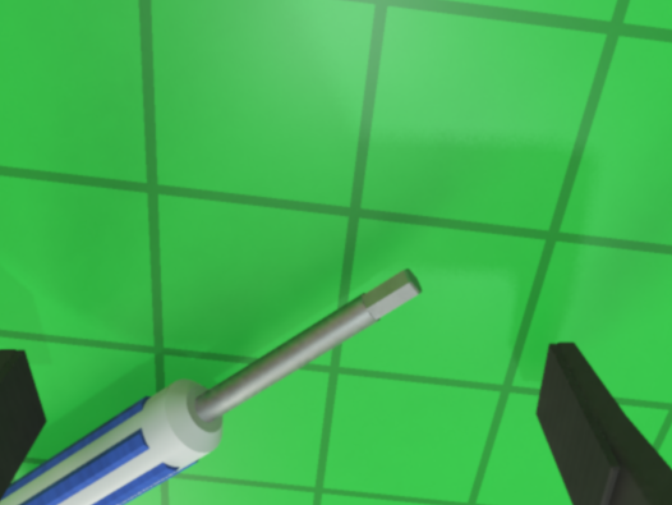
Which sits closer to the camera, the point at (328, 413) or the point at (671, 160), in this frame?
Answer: That's the point at (671, 160).
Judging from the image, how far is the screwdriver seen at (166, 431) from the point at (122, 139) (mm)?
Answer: I get 58 millimetres.
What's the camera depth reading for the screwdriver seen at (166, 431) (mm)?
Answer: That's 123 millimetres.
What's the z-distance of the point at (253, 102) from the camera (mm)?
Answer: The depth is 106 millimetres.
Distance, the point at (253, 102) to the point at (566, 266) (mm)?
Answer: I get 69 millimetres.
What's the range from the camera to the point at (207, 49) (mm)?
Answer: Estimated at 102 millimetres.
